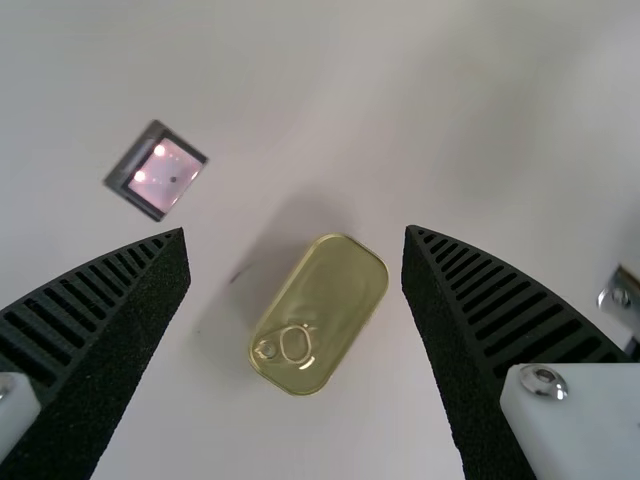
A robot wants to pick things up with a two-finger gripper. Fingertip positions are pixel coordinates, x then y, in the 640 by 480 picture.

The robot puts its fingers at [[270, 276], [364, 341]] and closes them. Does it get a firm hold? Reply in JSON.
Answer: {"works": true}

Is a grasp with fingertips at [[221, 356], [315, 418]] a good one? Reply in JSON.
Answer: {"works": false, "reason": "slips"}

